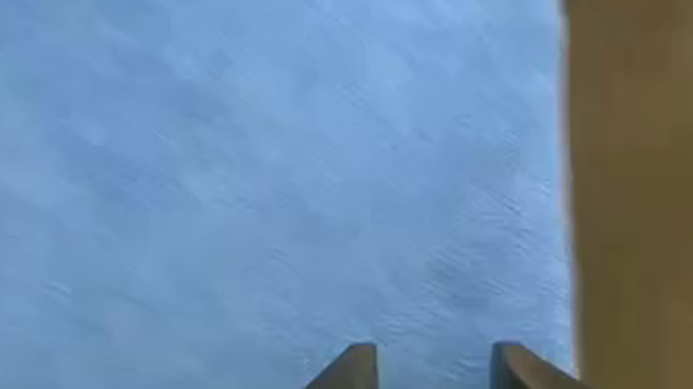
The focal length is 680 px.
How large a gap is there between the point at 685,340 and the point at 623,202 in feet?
0.10

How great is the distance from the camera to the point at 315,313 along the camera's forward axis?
12.0 cm

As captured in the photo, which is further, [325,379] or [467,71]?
[467,71]

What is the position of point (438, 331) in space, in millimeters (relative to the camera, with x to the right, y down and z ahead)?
(17, 25, 120)

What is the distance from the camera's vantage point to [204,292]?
121 mm

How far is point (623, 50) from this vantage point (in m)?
0.16

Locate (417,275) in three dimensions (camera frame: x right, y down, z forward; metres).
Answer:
(0.013, 0.015, 0.123)

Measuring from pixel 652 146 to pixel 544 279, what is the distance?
0.05 meters

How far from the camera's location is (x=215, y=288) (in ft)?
0.40

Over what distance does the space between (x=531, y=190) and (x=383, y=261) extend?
1.30 inches

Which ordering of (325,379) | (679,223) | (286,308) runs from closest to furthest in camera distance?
1. (325,379)
2. (286,308)
3. (679,223)

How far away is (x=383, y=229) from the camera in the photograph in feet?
0.41

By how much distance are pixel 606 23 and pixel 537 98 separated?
0.04 m

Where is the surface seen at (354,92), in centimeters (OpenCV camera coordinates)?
(0.2, -2.0, 13.6)

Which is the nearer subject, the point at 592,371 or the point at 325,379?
the point at 325,379

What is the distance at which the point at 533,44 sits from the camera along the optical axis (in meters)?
0.15

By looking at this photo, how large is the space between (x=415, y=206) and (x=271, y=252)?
0.093 ft

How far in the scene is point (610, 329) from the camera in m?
0.13

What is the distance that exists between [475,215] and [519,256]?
11 mm

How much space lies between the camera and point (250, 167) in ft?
0.43

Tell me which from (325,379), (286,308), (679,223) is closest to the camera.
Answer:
(325,379)

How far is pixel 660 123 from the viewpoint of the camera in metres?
0.16
